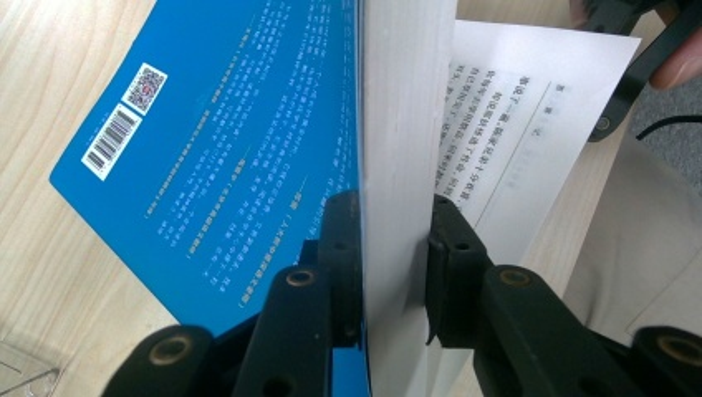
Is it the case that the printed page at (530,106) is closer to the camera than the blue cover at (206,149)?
yes
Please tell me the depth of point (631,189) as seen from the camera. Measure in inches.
11.4 inches
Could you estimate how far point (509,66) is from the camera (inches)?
5.7 inches
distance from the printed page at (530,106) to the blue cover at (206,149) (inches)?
6.9 inches
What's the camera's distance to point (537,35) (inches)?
5.5 inches
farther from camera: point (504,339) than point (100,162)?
no
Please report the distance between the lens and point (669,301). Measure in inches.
11.1 inches
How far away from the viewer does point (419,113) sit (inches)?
2.9 inches
